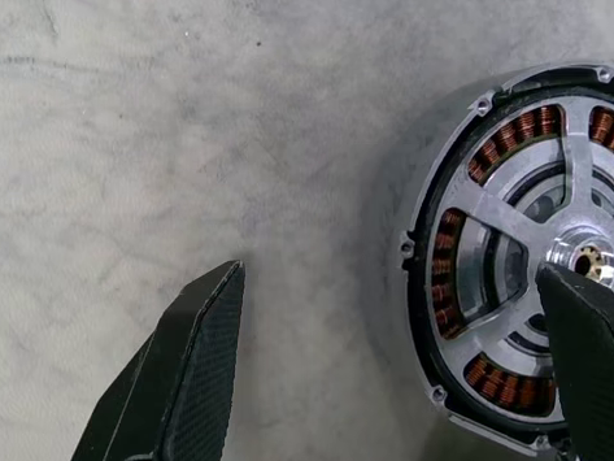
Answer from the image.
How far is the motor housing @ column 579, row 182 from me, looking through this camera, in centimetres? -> Roughly 9.8 centimetres.
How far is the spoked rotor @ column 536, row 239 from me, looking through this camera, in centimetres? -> Roughly 9.8 centimetres.
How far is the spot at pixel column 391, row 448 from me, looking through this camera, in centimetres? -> Roughly 11.2 centimetres.
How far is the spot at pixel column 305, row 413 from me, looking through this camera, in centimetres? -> Roughly 10.6 centimetres.
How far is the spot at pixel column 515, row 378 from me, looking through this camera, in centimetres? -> Roughly 10.2 centimetres.
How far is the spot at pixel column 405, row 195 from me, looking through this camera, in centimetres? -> Roughly 10.2 centimetres.
